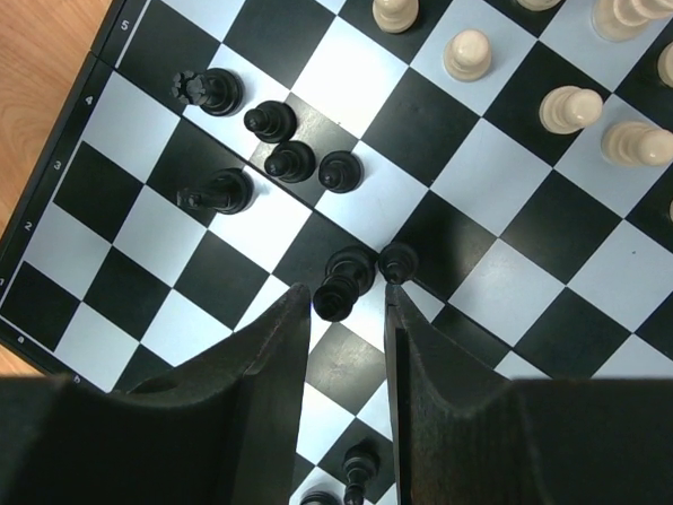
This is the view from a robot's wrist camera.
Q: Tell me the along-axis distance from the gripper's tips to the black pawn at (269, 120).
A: 5.6 centimeters more.
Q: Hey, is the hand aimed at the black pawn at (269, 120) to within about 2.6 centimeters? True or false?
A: False.
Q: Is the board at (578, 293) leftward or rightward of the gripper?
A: Going by the photo, right.
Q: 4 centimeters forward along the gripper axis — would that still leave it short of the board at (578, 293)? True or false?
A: False.
